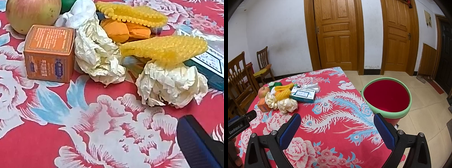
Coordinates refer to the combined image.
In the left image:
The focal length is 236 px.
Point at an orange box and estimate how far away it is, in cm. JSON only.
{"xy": [49, 53], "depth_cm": 23.0}
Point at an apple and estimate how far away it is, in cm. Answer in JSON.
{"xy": [33, 6], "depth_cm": 27.6}
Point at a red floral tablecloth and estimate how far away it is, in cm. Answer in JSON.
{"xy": [51, 152], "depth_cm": 19.4}
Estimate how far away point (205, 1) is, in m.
0.45
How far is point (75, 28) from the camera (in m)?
0.28
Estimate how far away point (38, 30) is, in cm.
25.2
